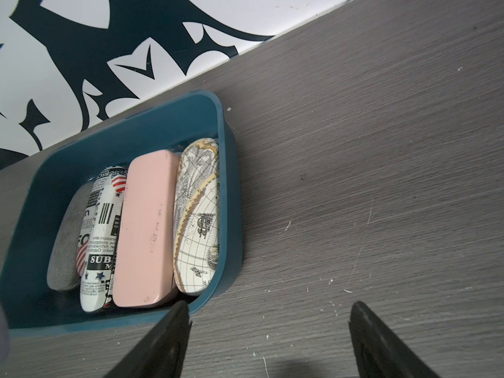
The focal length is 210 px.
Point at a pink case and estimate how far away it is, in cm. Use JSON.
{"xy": [144, 284], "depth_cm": 21.5}
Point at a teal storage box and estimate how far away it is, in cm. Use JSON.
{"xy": [41, 311], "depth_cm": 29.6}
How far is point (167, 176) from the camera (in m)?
0.243
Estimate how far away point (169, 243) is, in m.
0.223
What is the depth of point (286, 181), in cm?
27.7
